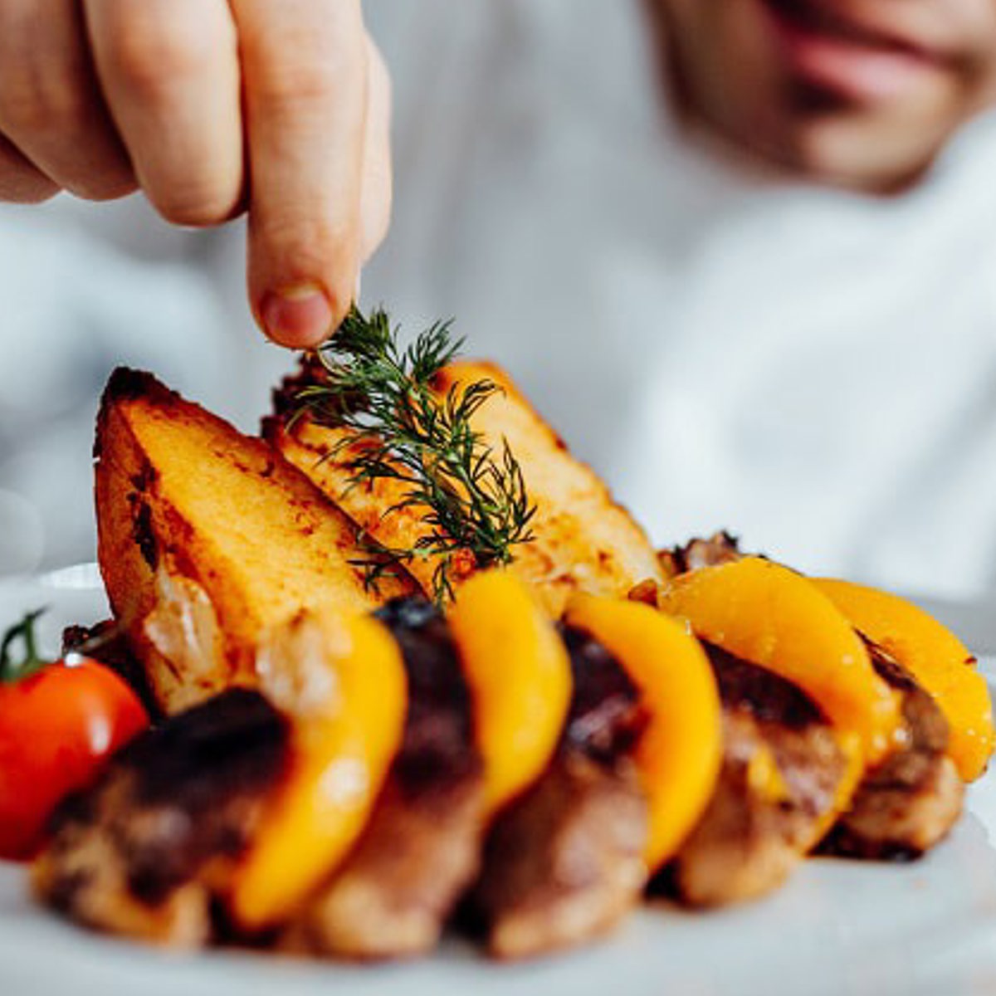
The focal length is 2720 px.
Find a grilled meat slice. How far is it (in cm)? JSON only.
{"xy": [409, 815], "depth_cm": 33.0}
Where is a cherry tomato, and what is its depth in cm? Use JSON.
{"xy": [36, 741], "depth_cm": 38.5}
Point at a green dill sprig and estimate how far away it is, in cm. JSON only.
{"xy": [418, 445], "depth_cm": 46.1}
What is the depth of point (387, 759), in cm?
33.7
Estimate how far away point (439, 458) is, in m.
0.46
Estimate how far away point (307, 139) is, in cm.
39.5
